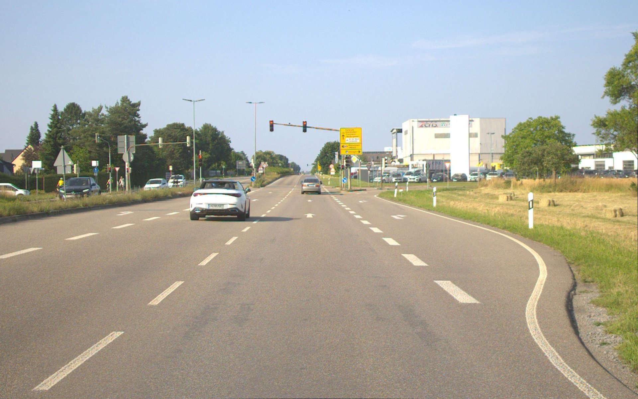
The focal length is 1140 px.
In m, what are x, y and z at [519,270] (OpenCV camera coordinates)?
(3.36, 1.24, 18.88)

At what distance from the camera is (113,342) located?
1022cm

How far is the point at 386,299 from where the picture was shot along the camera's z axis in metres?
14.1

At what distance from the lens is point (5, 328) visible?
11.1 metres

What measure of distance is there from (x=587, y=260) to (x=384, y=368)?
12.4 meters

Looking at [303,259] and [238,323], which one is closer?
[238,323]

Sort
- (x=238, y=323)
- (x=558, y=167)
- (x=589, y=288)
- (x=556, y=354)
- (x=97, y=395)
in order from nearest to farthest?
(x=97, y=395)
(x=556, y=354)
(x=238, y=323)
(x=589, y=288)
(x=558, y=167)

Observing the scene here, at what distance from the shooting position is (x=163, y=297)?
1386cm

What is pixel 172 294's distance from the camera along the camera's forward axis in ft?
46.9

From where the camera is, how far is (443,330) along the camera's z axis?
11.3 metres

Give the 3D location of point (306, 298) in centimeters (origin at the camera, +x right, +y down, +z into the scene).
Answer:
(-12, 126, 1404)

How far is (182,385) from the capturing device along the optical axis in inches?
323

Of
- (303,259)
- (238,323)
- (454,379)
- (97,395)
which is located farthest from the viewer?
(303,259)

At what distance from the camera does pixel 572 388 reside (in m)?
8.25

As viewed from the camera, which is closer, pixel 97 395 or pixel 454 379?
pixel 97 395

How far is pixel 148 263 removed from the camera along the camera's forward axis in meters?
19.2

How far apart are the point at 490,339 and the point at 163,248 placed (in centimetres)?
1337

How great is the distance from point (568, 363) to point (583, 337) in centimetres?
171

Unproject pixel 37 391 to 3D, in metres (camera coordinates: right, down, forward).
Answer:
(-1.94, 1.35, 7.91)

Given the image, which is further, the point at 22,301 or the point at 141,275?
the point at 141,275

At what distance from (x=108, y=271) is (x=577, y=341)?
29.4 ft

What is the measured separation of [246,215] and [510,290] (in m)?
22.7

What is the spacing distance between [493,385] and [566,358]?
5.17 feet
